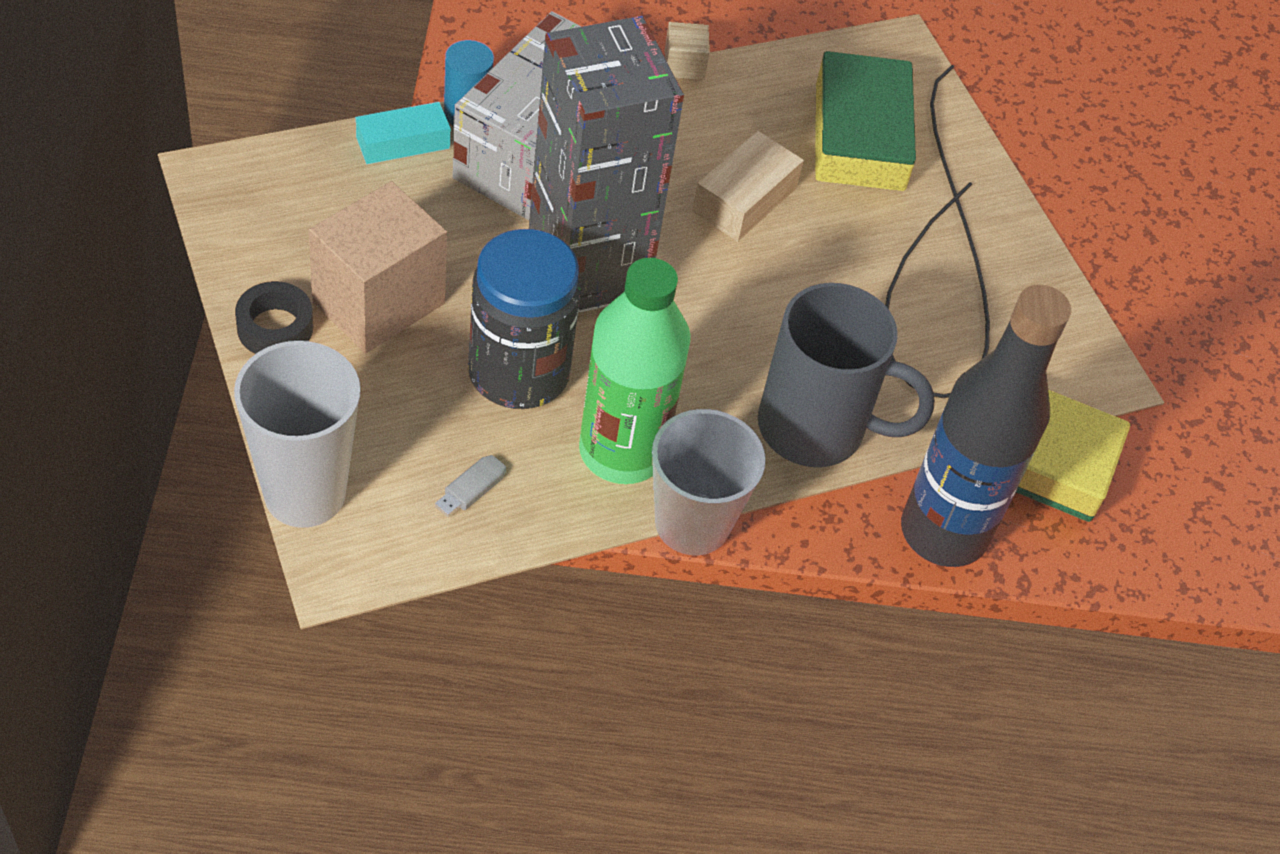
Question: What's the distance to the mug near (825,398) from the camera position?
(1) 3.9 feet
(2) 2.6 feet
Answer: (1)

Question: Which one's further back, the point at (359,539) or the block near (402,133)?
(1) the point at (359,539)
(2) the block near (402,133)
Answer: (2)

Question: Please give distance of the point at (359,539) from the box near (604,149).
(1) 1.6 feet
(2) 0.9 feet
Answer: (2)

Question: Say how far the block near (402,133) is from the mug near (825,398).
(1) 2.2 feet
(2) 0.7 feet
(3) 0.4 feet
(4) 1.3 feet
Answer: (4)

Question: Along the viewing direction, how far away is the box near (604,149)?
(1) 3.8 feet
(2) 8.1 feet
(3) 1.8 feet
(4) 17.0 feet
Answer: (1)

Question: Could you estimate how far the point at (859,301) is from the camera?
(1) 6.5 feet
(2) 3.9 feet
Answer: (2)

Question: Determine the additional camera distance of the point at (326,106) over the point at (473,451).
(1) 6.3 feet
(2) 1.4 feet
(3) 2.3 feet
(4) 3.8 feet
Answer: (4)

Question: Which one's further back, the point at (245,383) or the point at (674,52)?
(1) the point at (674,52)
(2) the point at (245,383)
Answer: (1)

